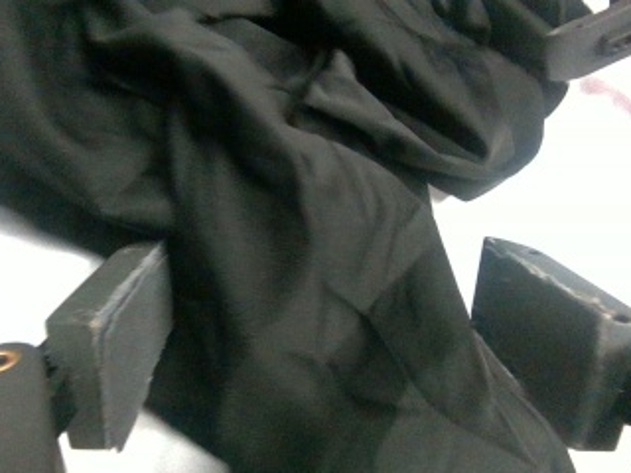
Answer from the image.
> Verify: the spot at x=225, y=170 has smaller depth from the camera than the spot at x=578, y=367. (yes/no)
no
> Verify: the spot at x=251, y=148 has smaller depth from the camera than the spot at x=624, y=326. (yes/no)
no
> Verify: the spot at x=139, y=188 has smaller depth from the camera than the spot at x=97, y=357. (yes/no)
no
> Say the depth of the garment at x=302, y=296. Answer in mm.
92
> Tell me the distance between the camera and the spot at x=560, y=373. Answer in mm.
77
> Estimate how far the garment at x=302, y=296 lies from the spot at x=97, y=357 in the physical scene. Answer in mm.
42
